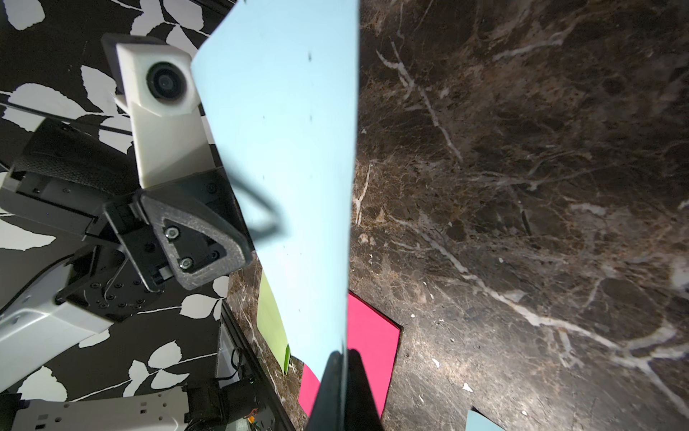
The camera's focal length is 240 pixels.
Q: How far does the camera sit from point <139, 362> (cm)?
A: Point <139, 362> appears at a camera distance of 64.4 cm.
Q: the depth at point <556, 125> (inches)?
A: Measured from the camera, point <556, 125> is 6.3 in away.
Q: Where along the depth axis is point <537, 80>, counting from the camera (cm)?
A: The distance from the camera to point <537, 80> is 16.8 cm.
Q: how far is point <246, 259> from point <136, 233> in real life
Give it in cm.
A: In the real scene, point <136, 233> and point <246, 259> are separated by 7.6 cm, point to point.
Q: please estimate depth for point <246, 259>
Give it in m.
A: In camera coordinates, point <246, 259> has a depth of 0.142 m.
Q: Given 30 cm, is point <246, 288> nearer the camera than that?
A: No
